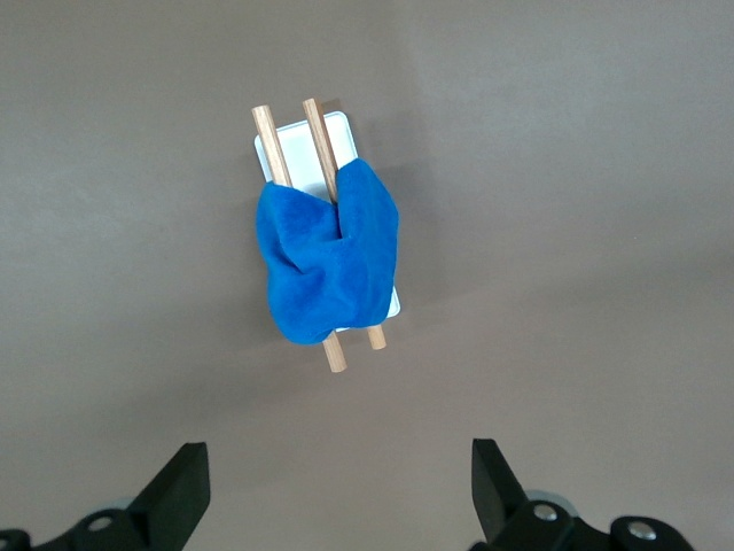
shift to point the gripper at the blue towel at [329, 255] (centimetres): left 2.1 / up 6.6
distance camera to the blue towel (centimetres): 34.0
